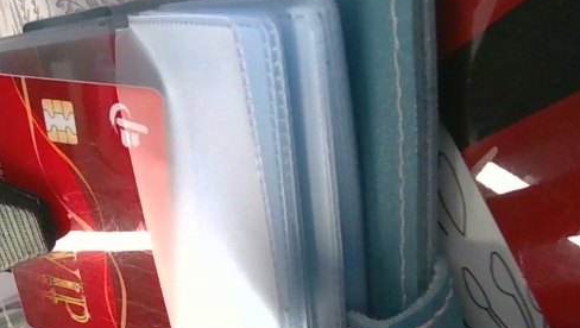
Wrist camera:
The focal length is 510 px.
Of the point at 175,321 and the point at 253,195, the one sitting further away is the point at 175,321.
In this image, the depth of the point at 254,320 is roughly 9.5 cm.
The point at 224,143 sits 8.6 cm from the camera.
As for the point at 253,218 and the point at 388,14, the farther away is the point at 253,218.
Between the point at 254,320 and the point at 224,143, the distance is 3.5 cm.
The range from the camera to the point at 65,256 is 13.4 cm.
